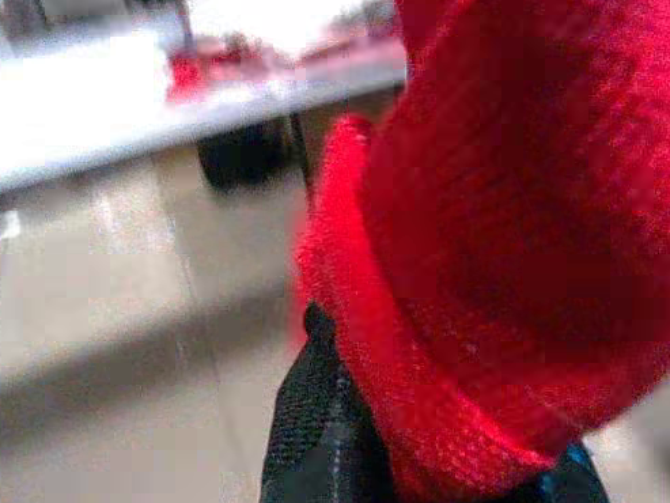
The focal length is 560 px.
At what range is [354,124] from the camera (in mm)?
68

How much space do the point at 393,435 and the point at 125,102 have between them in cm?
88.5

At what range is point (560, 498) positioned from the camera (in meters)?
0.06

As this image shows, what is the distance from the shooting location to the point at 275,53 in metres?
0.84

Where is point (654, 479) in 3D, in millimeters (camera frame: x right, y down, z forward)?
(481, 343, 812)

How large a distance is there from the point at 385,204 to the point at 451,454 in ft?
0.09

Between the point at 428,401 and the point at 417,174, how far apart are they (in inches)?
0.91

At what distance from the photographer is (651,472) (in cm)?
82.0

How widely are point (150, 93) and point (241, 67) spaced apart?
6.20 inches

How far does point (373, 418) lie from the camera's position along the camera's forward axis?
0.07m

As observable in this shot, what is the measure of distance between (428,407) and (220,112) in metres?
0.76

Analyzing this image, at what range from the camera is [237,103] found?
76.8 centimetres

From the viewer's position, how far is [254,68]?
0.81 m

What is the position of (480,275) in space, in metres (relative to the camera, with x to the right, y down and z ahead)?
(0.014, 0.002, 0.052)

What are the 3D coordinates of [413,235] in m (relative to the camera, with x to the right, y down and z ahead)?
(0.008, -0.002, 0.054)

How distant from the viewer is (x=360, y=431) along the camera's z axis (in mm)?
64

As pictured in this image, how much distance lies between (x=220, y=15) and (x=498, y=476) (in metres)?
1.00

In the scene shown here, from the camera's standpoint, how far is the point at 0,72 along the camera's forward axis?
3.437 ft
